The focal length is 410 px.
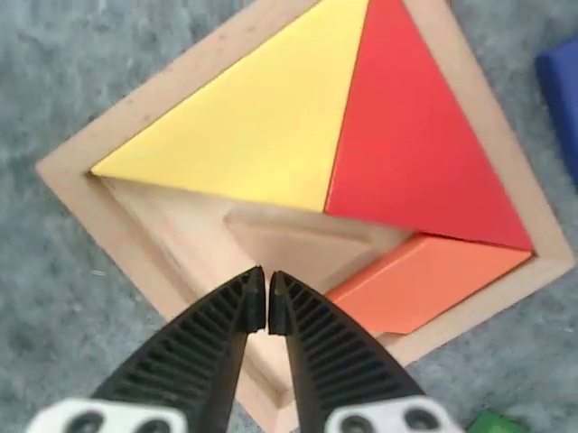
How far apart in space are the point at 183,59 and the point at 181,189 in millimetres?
41

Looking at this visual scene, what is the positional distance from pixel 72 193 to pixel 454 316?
0.13 m

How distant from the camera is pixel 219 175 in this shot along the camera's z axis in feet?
0.41

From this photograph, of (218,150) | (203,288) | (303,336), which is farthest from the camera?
(203,288)

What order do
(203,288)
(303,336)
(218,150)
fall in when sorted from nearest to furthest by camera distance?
(303,336)
(218,150)
(203,288)

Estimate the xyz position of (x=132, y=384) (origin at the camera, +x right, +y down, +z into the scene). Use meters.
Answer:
(-0.030, 0.034, 0.081)

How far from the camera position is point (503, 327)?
0.15 meters

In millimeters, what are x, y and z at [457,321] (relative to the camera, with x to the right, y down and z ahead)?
(59, 37, 140)

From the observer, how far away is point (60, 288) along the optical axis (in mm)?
146

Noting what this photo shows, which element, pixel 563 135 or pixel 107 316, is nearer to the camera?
pixel 563 135

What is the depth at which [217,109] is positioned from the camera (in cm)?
12.0

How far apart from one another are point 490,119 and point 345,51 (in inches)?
1.88

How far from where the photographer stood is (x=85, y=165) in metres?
0.12

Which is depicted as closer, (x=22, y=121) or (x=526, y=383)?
(x=22, y=121)

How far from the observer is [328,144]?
0.12m

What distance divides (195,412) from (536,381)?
14.2 centimetres

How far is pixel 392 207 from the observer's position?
127 millimetres

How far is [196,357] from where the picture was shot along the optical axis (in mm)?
89

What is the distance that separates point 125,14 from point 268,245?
84mm

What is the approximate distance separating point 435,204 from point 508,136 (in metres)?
0.03

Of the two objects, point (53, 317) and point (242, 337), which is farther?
point (53, 317)

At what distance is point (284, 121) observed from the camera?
0.12 metres

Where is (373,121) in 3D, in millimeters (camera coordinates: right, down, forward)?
(26, -27, 121)
